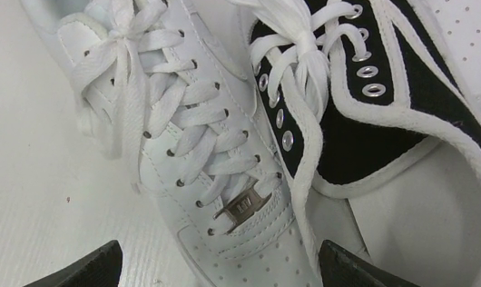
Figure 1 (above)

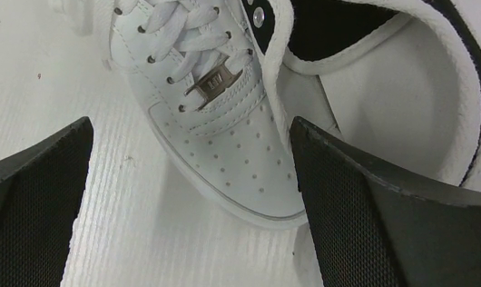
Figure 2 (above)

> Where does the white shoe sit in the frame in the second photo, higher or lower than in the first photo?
higher
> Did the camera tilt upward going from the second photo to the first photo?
yes
